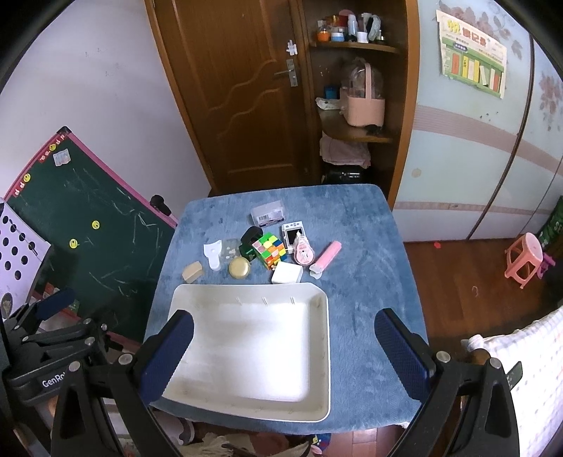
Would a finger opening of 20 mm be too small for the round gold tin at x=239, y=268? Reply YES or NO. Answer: YES.
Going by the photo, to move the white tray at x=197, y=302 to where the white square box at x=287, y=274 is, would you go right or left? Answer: right
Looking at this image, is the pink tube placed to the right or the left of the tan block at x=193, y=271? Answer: right
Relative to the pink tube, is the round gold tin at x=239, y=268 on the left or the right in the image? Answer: left
